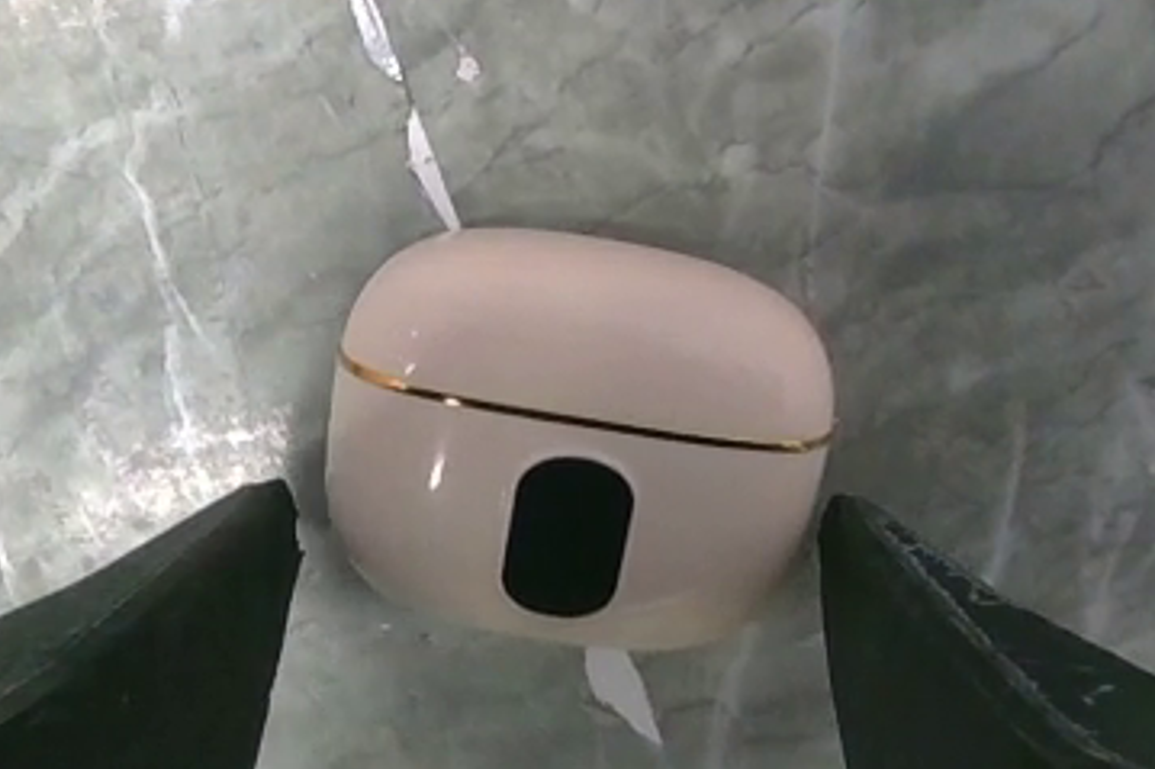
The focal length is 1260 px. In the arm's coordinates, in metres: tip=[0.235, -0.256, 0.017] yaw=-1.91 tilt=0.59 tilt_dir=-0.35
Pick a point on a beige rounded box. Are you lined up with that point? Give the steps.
Beige rounded box: at (583, 426)
Going straight down, the gripper lands at: (554, 521)
Error right in the image ≈ 0.004 m
Error up in the image ≈ 0.019 m
Image right, in the arm's axes = (cos(yaw), sin(yaw)) = (cos(-1.91), sin(-1.91)) = (-0.333, -0.943)
Image up, in the arm's axes = (-sin(yaw), cos(yaw)) = (0.943, -0.333)
Move = error right × image right + error up × image up = 0.004 × (-0.333, -0.943) + 0.019 × (0.943, -0.333) = (0.017, -0.010) m
New position = tip + move = (0.235, -0.256) + (0.017, -0.010) = (0.252, -0.266) m
Distance to move = √(0.017² + (-0.010)²) = 0.01972 m
Lined up (within 0.02 m)? 0.01972 < 0.02, so yes
